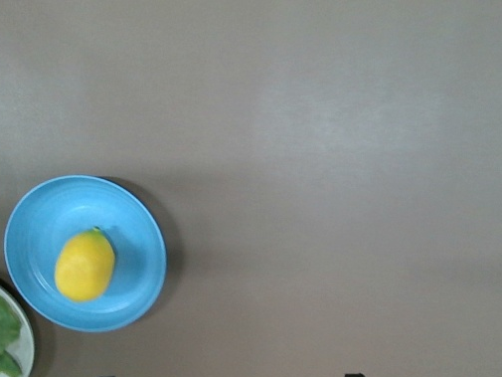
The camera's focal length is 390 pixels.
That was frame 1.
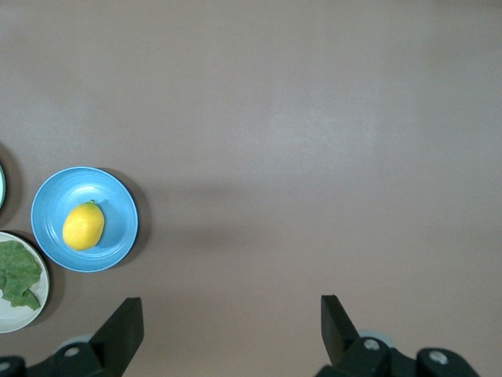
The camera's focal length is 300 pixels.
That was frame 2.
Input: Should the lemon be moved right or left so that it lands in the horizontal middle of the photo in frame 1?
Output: right
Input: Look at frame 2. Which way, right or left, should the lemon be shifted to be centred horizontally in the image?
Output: right
